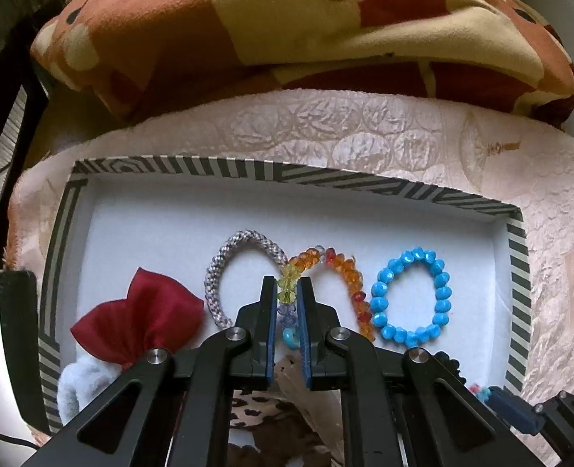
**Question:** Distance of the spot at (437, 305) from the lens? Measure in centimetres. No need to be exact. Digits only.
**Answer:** 14

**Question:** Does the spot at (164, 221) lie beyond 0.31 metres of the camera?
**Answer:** No

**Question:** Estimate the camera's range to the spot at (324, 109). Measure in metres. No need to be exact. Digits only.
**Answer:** 0.15

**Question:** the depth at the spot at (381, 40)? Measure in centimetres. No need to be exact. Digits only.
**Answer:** 13

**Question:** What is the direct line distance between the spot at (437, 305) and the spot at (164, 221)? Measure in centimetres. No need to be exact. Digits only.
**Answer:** 19

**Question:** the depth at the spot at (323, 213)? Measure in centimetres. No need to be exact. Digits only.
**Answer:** 15

